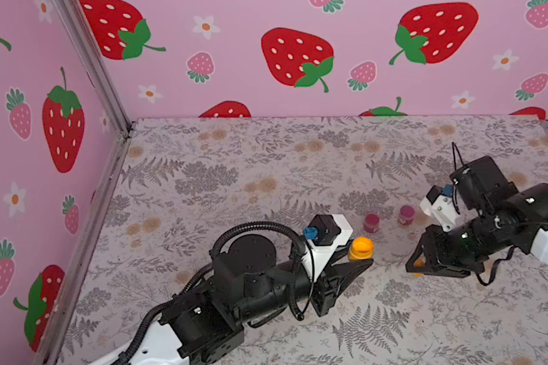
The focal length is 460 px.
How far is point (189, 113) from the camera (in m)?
1.245
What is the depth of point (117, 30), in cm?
105.5
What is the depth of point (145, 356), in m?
0.498
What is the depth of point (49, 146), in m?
0.937
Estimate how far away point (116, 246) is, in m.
1.004
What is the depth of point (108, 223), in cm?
104.2
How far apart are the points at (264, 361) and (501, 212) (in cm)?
52.7
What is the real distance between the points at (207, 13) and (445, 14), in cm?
53.4
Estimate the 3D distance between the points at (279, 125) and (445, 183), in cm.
45.9
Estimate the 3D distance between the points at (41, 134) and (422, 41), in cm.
85.2
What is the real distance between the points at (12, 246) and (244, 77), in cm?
62.4
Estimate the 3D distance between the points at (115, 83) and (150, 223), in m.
0.385
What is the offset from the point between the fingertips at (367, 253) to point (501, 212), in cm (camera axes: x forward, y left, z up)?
-9.8, -15.6, 6.9
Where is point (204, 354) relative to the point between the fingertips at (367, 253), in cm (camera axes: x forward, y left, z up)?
-14.2, 20.4, -9.0
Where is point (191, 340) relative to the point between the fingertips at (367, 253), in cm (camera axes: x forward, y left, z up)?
-14.5, 21.8, -7.3
